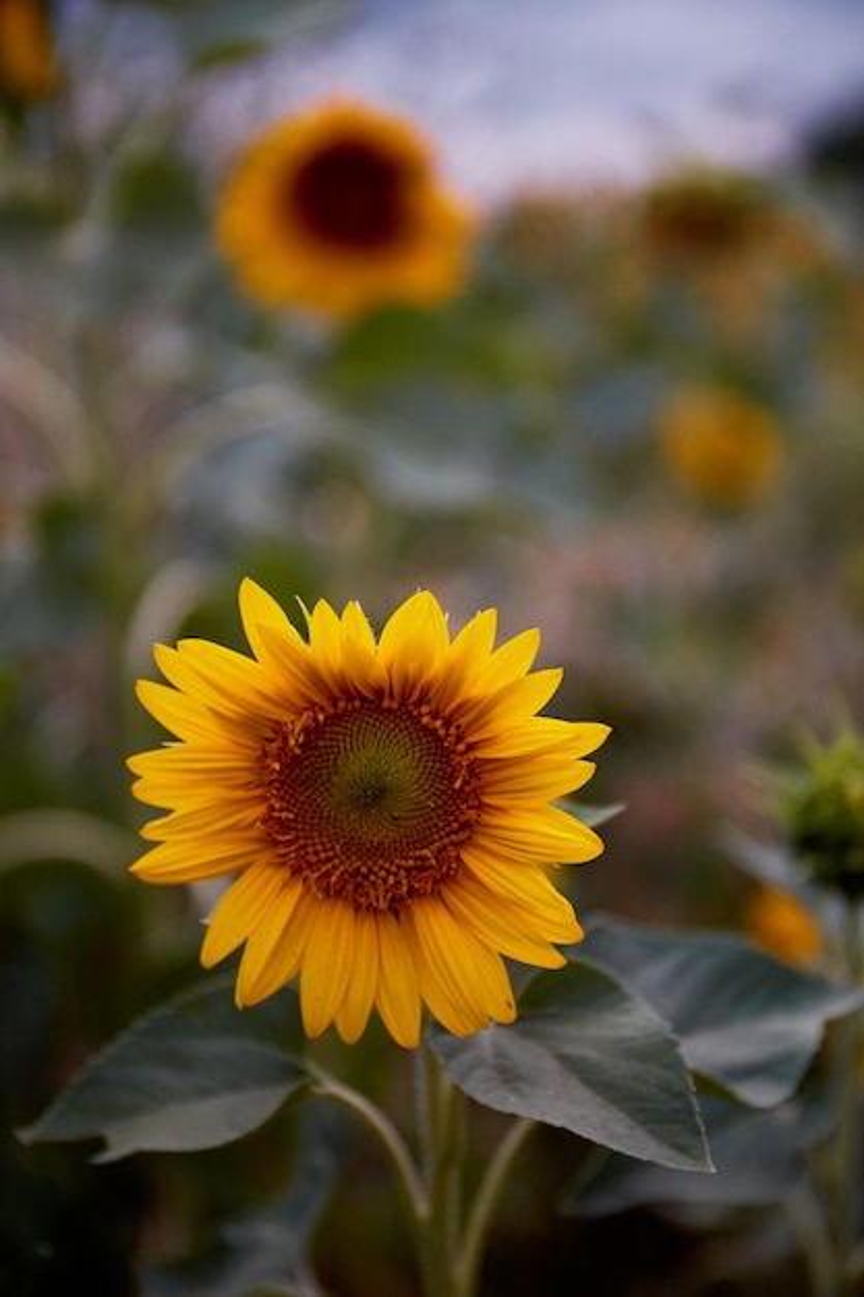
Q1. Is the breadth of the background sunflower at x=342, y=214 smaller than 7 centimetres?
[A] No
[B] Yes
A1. A

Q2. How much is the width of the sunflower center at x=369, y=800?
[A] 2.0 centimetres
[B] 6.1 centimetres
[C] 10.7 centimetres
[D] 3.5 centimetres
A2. B

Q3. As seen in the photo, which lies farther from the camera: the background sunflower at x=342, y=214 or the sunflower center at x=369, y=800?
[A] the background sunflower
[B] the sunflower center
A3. A

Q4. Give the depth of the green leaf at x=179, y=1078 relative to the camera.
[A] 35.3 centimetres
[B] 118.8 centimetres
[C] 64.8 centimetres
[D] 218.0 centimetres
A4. C

